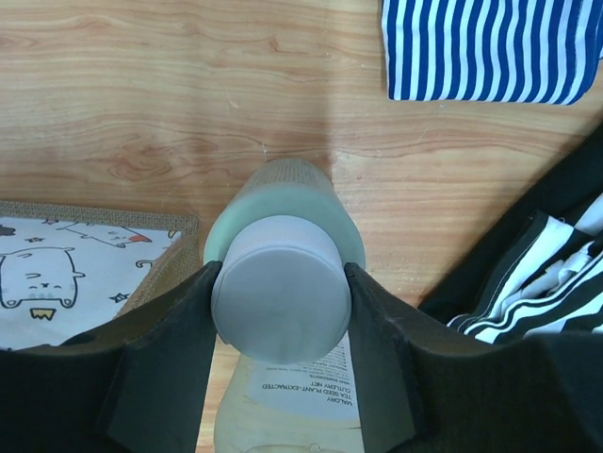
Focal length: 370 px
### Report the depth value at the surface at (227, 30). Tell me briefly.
Depth: 9.1 inches.

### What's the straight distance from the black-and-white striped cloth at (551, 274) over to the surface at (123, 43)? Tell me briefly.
That's roughly 12.7 inches.

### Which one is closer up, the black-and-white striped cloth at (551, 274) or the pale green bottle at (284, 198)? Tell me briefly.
That's the pale green bottle.

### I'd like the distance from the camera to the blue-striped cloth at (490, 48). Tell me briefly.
8.5 inches, roughly.

